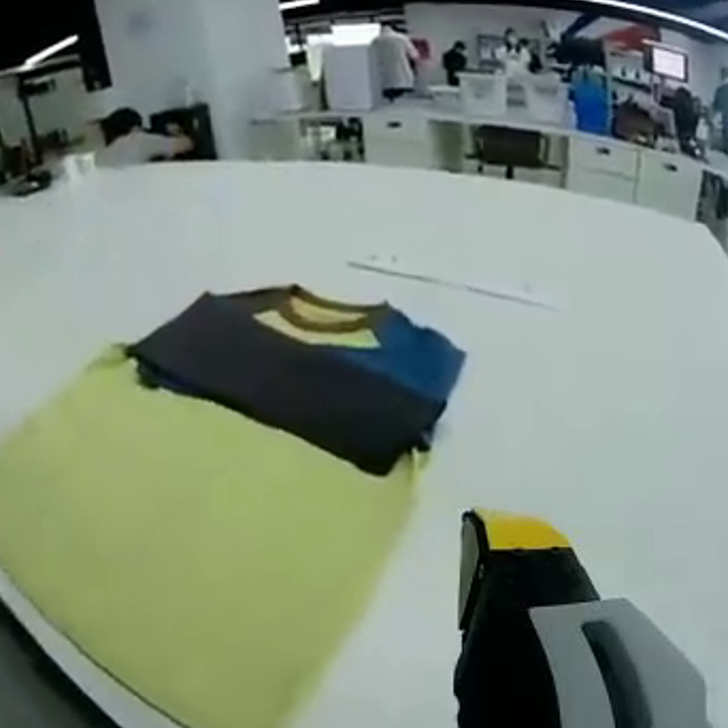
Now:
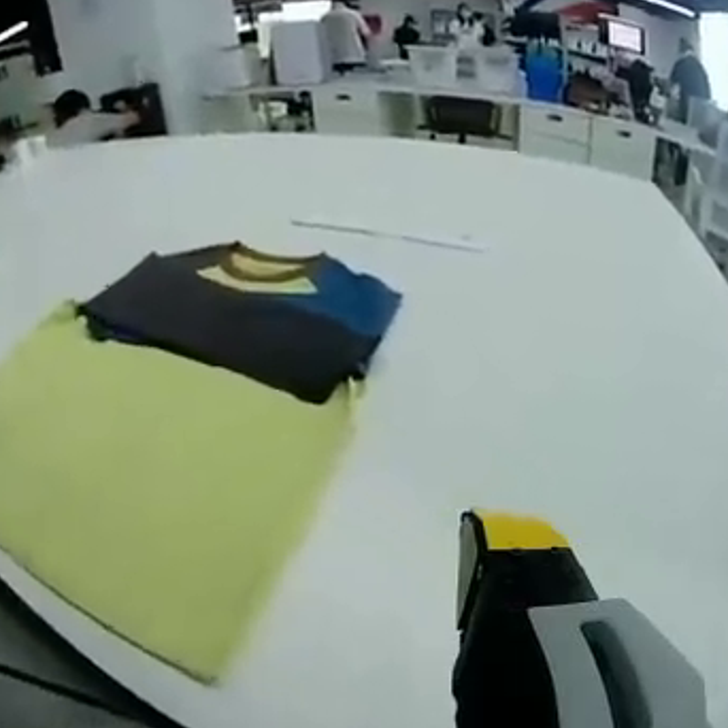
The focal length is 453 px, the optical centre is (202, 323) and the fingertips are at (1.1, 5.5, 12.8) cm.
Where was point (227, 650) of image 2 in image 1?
out of view
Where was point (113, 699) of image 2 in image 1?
out of view
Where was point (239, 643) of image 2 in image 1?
[284, 727]
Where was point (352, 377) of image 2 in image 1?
[416, 448]
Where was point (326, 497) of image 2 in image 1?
[384, 577]
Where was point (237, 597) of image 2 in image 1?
[285, 680]
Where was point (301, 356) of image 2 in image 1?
[362, 420]
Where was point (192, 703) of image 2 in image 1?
out of view
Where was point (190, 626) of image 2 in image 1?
[232, 706]
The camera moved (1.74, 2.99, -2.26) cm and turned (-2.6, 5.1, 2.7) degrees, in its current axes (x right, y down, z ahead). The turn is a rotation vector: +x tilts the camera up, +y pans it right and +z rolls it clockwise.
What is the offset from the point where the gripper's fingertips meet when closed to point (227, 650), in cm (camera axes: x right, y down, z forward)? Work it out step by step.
Same point in image 1: out of view, so can't triangulate
Depth ≈ 19.7 cm
Right of the camera ≈ 1.4 cm
Down from the camera ≈ 17.7 cm
From the fingertips = (right, down, depth) - fingertips = (1.4, 17.7, 19.7) - (1.1, 5.5, 12.8) = (0.3, 12.2, 6.9) cm
Is that point where the fingertips would close? no
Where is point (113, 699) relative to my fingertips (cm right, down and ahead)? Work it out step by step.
Same point in image 1: out of view, so can't triangulate
Depth ≈ 17.9 cm
Right of the camera ≈ -4.8 cm
Down from the camera ≈ 20.5 cm
From the fingertips = (right, down, depth) - fingertips = (-4.8, 20.5, 17.9) - (1.1, 5.5, 12.8) = (-5.9, 15.0, 5.1) cm
Is that point where the fingertips would close? no
